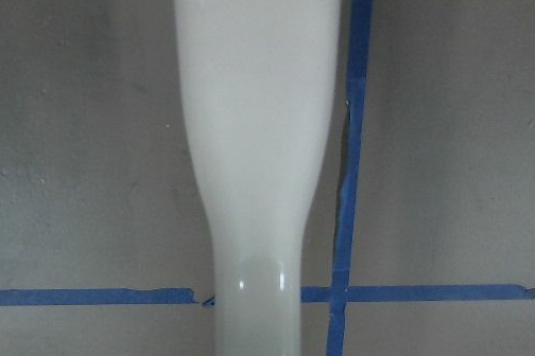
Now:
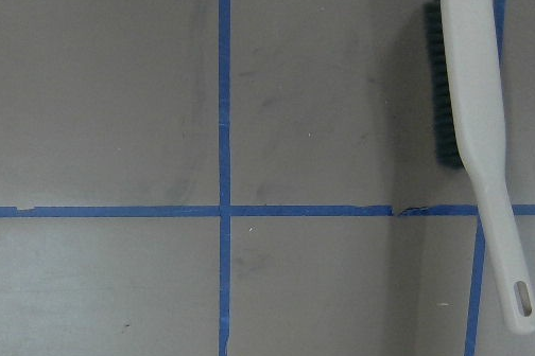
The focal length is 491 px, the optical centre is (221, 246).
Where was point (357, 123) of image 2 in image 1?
[120, 162]
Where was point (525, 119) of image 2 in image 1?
[409, 152]
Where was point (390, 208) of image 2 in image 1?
[190, 293]
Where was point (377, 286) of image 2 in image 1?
out of view
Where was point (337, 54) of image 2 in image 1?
[69, 42]
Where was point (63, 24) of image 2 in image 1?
out of view
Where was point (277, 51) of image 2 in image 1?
out of view
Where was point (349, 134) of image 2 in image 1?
[109, 179]
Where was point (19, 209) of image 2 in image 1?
out of view
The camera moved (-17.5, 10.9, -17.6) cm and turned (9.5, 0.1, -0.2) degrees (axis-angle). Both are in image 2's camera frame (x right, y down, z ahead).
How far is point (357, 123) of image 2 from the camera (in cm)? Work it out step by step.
Same point in image 1: (120, 162)
Lens distortion: small
With the camera's turn undone = (120, 162) rotated by (-9.5, -0.1, 0.2) degrees = (121, 244)
Disparity in x = 121 - 357 = -236 px
Pixels from centre = 121 - 221 = -100 px
Depth = (focal length * move right - pixels from centre * move ahead) / disparity = (491 * (-17.5) - (-100) * (-17.6)) / (-236) = (-8592.5 - 1760) / (-236) = -10352.5 / (-236) = 43.9 cm
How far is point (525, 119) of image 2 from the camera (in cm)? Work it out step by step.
Same point in image 1: (409, 152)
Lens distortion: small
With the camera's turn undone = (409, 152) rotated by (-9.5, -0.1, 0.2) degrees = (405, 235)
Disparity in x = 405 - 525 = -120 px
Pixels from centre = 405 - 221 = 184 px
Depth = (focal length * move right - pixels from centre * move ahead) / disparity = (491 * (-17.5) - 184 * (-17.6)) / (-120) = (-8592.5 - (-3238.4)) / (-120) = -5354.1 / (-120) = 44.6 cm
